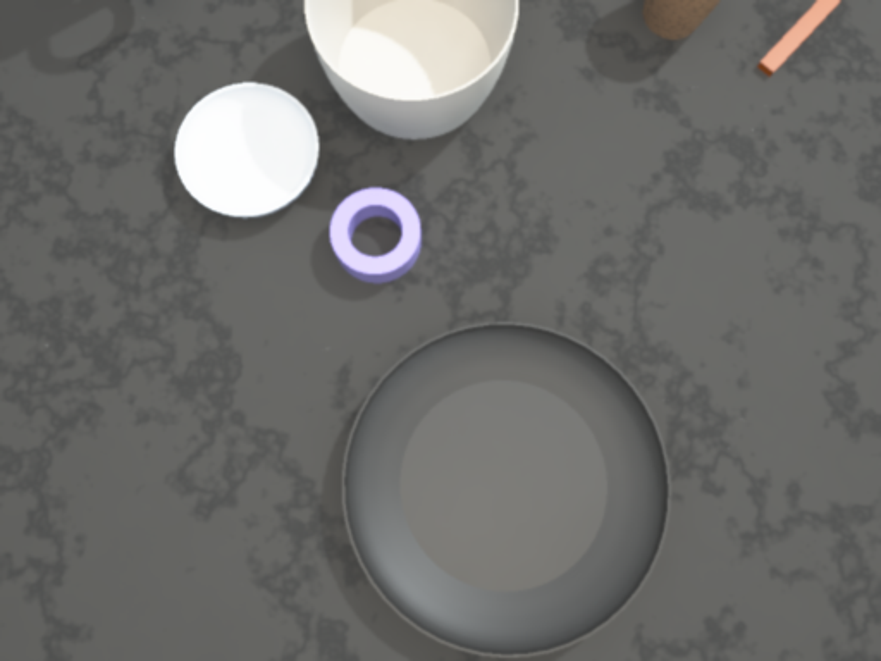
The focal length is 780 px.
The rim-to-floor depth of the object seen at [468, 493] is 1.7 cm.
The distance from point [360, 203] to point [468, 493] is 17.7 cm.
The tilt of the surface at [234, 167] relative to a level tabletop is 0 degrees.
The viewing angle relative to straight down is 12 degrees.
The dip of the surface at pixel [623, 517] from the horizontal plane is 20 degrees.
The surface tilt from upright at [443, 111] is 5 degrees.
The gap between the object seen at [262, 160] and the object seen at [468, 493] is 11.5 cm.
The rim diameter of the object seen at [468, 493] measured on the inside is 17.5 cm.
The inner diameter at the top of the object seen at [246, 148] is 8.1 cm.
